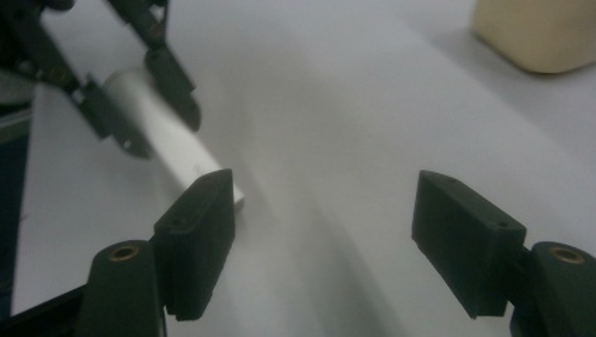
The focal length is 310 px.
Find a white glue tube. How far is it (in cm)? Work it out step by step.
Position in the image: (179, 150)
Endpoints: (144, 139), (174, 115)
Size in pixels = √((174 - 144)² + (139 - 115)²) = 38 px
Physical size ≈ 1.7 cm
Depth = focal length · physical size / size in pixels = 310 · 1.7 / 38 = 13.9 cm
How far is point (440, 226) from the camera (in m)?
0.08
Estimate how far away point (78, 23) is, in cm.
27.7
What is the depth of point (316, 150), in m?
0.18
